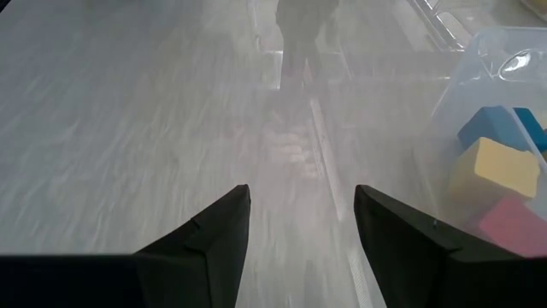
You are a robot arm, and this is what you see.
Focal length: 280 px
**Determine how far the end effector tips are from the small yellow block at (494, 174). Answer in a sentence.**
That's about 11.7 cm.

